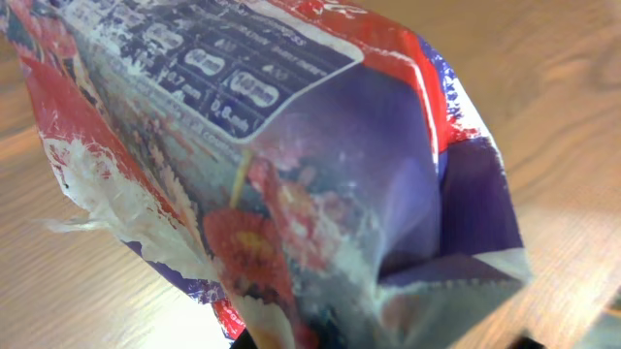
Prompt: How far back from the lens is the point at <593, 231>?
Response: 374 mm

Prompt: Of the point at <602, 209> and the point at <30, 284>, which one is farther from the camera?
Response: the point at <602, 209>

Prompt: Estimate the distance from the camera to the point at <560, 115>.
Response: 361 mm

Prompt: Could you tell me how far apart the point at <499, 30> and the point at <545, 308> really are?
Response: 314 mm

Prompt: Compute the depth of the point at <499, 30> in camera coordinates.
Response: 341 mm

Prompt: How much distance separates the camera from the point at <570, 97>?
Response: 367 mm

